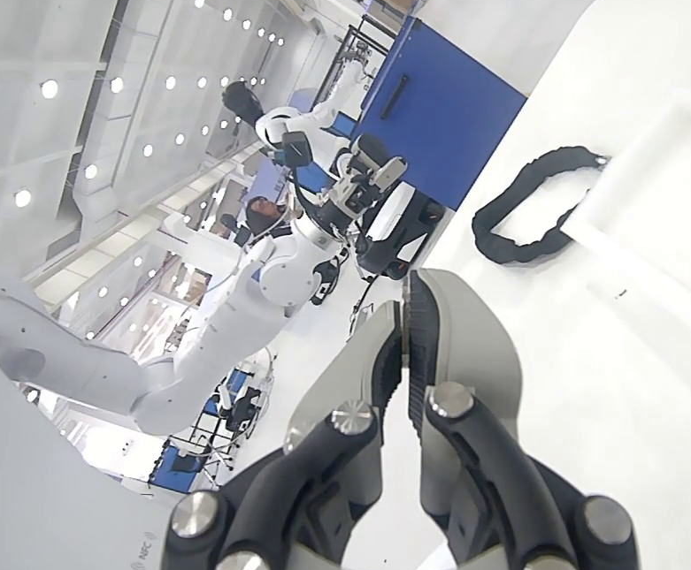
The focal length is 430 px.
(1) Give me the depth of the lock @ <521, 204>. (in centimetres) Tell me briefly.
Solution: 58.4 cm from the camera.
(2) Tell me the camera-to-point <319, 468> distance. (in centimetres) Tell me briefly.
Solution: 7.8 cm, roughly.
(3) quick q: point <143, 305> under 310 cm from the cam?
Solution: Nope.
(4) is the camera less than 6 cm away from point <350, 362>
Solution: Nope.
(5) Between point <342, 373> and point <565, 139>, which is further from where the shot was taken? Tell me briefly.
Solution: Farther: point <565, 139>
